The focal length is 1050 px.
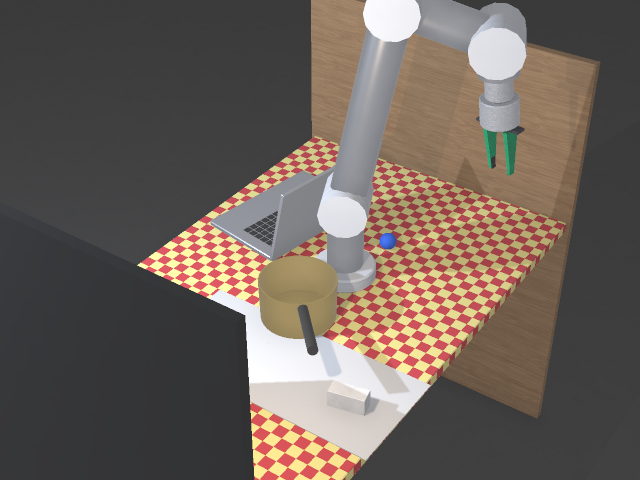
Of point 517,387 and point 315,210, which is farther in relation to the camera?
point 517,387

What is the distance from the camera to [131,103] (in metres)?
4.445

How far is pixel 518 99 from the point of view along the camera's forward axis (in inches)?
80.81

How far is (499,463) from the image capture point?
110.35 inches

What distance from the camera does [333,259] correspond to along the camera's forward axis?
2.324m

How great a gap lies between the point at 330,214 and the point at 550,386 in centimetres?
114.9

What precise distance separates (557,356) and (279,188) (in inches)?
42.03

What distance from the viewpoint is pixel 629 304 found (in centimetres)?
334.8

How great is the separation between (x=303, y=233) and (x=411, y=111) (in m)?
0.462

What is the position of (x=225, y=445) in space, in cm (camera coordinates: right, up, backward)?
(-13.9, -30.2, -153.5)

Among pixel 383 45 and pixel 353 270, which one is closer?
pixel 383 45

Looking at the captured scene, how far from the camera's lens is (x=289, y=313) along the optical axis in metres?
2.164

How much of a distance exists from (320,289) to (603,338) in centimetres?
126.8

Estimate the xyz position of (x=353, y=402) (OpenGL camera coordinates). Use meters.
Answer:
(0.064, -0.313, -2.012)

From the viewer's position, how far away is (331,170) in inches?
93.31

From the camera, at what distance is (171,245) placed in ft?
8.139

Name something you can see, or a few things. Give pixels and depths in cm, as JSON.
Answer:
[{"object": "pot", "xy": [298, 289], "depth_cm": 233.3}]

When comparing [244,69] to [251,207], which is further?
[244,69]
